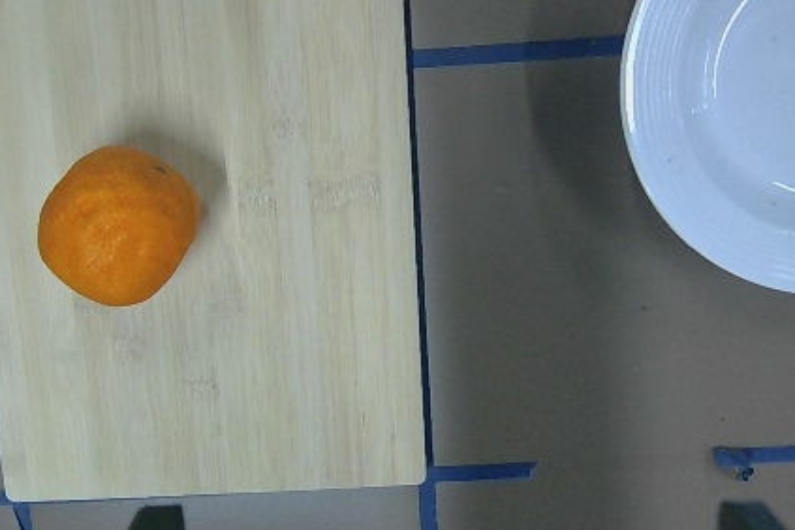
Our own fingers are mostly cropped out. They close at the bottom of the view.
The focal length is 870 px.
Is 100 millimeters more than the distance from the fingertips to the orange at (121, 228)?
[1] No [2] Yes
[1]
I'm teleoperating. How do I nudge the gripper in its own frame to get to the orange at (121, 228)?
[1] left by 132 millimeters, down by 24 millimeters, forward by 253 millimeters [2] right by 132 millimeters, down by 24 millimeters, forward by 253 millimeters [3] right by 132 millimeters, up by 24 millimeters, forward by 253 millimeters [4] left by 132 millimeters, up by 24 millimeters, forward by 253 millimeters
[4]
